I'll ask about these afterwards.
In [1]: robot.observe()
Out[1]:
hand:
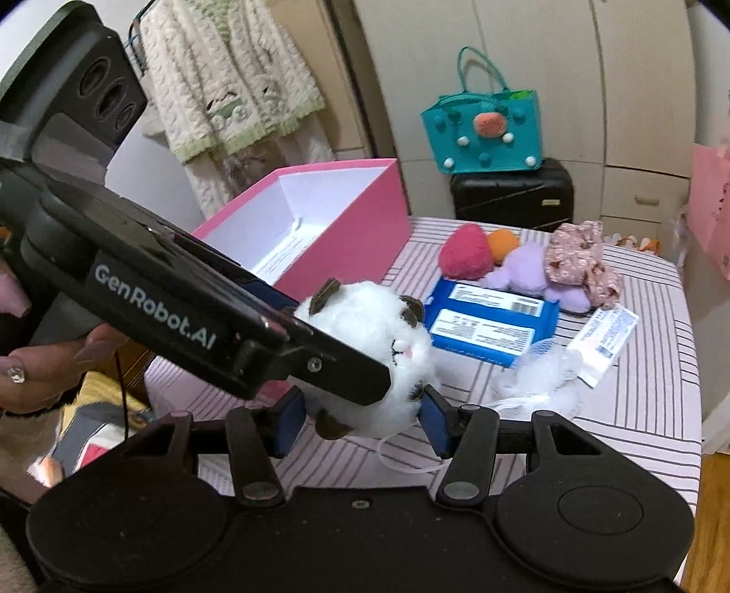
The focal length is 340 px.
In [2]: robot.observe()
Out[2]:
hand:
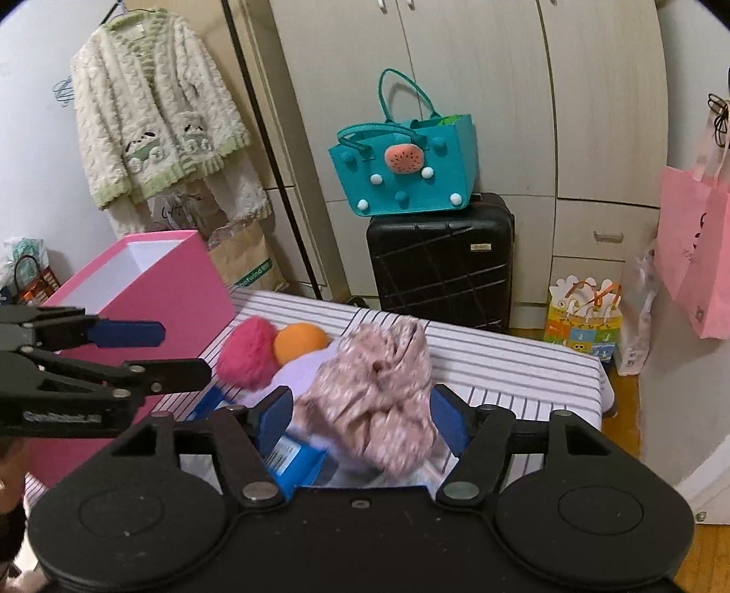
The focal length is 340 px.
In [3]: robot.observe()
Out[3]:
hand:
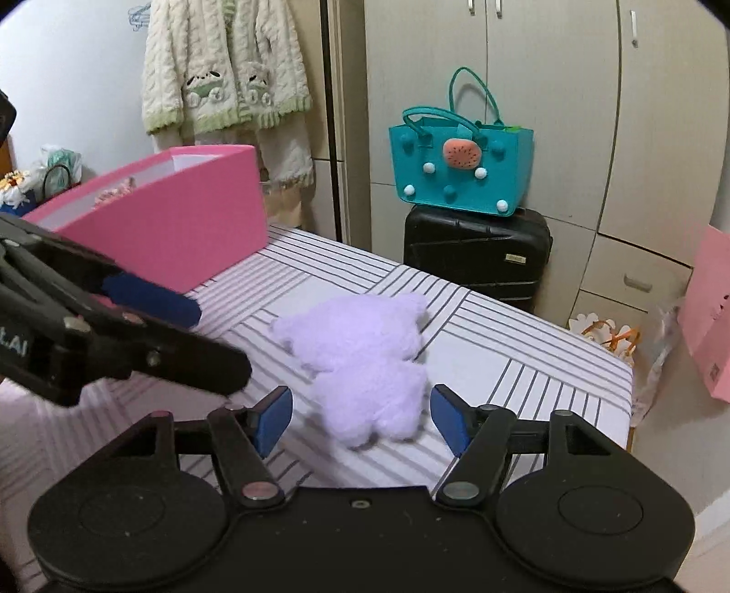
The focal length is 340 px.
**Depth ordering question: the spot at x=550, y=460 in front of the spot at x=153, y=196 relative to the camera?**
Yes.

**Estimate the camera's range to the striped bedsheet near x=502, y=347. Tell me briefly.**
Close to 22.4 cm.

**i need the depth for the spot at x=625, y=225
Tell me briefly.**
About 68.0 cm.

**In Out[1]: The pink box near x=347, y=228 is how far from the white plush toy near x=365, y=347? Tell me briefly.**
Best guess: 20.5 cm.

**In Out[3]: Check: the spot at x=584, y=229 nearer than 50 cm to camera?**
No.

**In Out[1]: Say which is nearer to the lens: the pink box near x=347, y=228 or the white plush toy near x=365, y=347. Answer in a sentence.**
Pretty sure it's the white plush toy.

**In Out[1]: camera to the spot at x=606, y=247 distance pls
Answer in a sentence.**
The depth is 33.8 cm.

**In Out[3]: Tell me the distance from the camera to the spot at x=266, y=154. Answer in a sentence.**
I'd say 113.9 cm.

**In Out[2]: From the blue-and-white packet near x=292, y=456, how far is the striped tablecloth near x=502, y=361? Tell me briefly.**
Approximately 17.1 cm.

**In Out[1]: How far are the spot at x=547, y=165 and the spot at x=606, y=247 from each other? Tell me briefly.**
Around 61.6 cm.

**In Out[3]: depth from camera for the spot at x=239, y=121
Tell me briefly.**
Close to 86.8 cm.

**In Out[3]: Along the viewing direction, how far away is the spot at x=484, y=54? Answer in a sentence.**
It's about 62.7 cm away.

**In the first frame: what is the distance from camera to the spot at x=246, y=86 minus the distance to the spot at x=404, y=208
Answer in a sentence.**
The spot at x=246, y=86 is 42.7 cm farther back.

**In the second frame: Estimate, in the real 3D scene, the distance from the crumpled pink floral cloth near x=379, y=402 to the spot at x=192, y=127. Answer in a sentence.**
I'd say 110.3 cm.

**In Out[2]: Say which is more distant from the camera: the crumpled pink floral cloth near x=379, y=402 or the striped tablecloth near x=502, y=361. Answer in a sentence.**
The striped tablecloth sits farther back.

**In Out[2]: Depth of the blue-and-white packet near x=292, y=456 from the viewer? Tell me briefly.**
Maybe 19.9 cm.

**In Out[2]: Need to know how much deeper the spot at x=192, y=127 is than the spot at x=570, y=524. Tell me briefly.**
83.1 cm.

